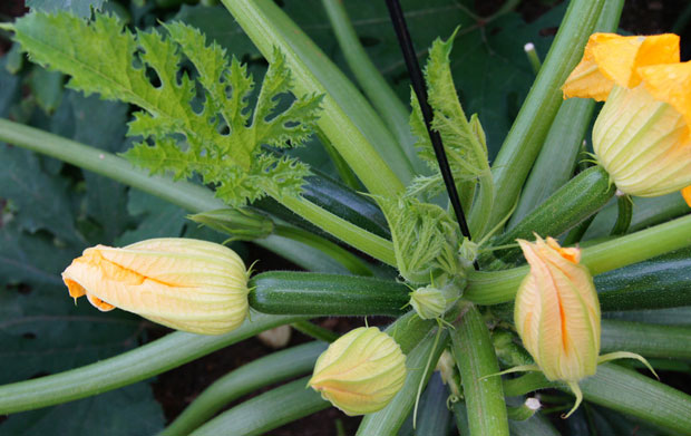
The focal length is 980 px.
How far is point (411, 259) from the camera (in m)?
0.585
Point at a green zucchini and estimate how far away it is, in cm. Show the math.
Pixel: (325, 294)
Edge pixels: (251, 291), (409, 298)
Size in the image = sqrt((409 - 251)^2 + (298 - 291)^2) = 158 px
True size ≈ 9.8 cm
Distance from the camera = focal length * true size / size in the image = 980 * 9.8 / 158 = 60.8 cm
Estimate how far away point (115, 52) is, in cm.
52.1
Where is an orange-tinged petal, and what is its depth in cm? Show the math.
Pixel: (617, 63)
Edge pixels: (562, 88), (678, 38)
Size in the image = sqrt((678 - 562)^2 + (88 - 38)^2) = 126 px
True size ≈ 6.8 cm
Distance from the camera = focal length * true size / size in the image = 980 * 6.8 / 126 = 52.9 cm
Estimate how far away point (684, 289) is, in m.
0.615
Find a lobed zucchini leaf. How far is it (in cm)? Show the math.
Pixel: (182, 102)
Edge pixels: (23, 17), (307, 168)
Size in the image = sqrt((307 - 23)^2 + (168 - 17)^2) = 322 px
True size ≈ 18.4 cm
Distance from the camera = focal length * true size / size in the image = 980 * 18.4 / 322 = 56.0 cm
